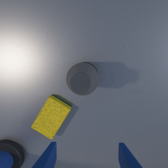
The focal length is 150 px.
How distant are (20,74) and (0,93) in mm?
73

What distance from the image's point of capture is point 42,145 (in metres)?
0.393

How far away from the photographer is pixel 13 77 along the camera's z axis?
36.9 cm

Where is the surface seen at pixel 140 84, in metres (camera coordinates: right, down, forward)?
(0.128, 0.000, 0.351)

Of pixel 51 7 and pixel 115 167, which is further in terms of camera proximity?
pixel 115 167

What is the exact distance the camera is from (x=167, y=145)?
37.0 centimetres

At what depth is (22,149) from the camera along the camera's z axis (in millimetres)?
398

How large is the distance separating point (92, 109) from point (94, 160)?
133mm

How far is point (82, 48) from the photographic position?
347mm

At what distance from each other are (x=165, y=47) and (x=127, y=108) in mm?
158

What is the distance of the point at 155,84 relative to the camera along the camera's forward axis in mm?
349

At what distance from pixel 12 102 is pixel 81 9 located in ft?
0.889

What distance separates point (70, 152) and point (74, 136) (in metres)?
0.046

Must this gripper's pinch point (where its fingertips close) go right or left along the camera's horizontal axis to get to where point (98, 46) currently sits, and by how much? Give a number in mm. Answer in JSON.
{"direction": "right", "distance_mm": 30}

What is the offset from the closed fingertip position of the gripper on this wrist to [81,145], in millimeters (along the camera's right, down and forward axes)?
(-9, 100, 263)

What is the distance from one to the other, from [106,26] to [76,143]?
287 mm

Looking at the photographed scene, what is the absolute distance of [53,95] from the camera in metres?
0.365

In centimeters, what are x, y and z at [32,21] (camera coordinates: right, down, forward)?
(-11.6, -13.9, 34.5)

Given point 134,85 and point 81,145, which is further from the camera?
point 81,145

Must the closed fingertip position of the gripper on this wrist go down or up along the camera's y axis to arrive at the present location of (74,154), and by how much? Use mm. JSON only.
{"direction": "down", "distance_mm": 126}

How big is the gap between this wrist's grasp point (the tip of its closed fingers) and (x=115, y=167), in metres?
0.318

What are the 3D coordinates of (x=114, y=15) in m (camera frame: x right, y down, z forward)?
(0.065, -0.148, 0.332)

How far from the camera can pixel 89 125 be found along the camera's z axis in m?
0.375

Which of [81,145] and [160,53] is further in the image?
[81,145]

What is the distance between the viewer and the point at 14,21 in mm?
348
